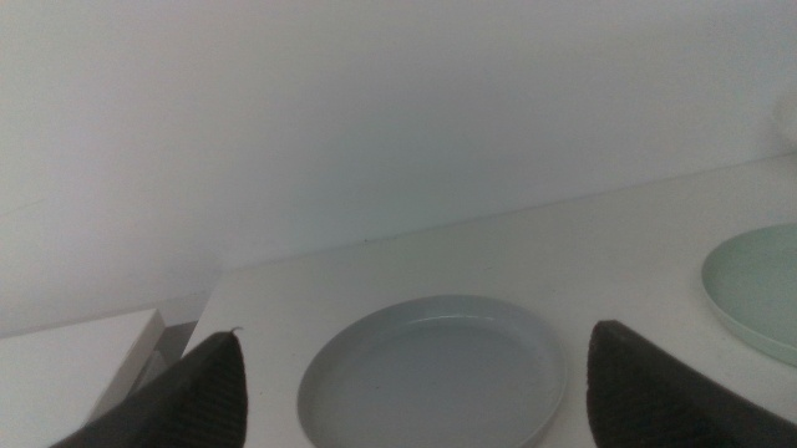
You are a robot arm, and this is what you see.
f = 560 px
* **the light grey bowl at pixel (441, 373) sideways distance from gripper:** Right 2.8 centimeters.
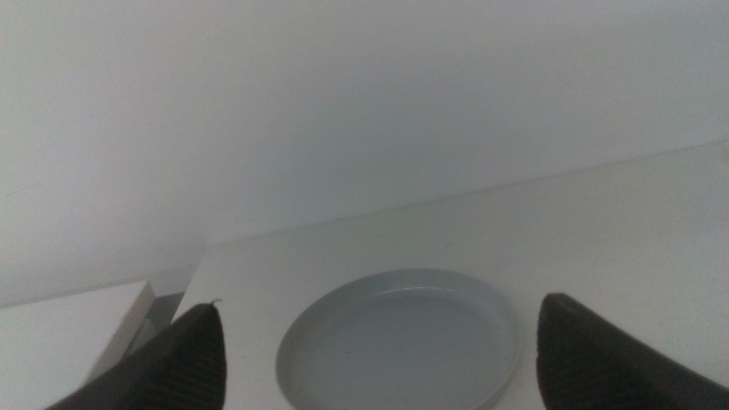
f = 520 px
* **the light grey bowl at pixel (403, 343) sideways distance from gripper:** Right 2.8 centimeters.
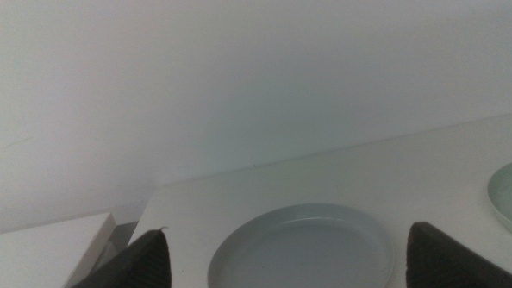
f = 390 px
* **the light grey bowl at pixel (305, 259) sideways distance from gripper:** Right 2.8 centimeters.
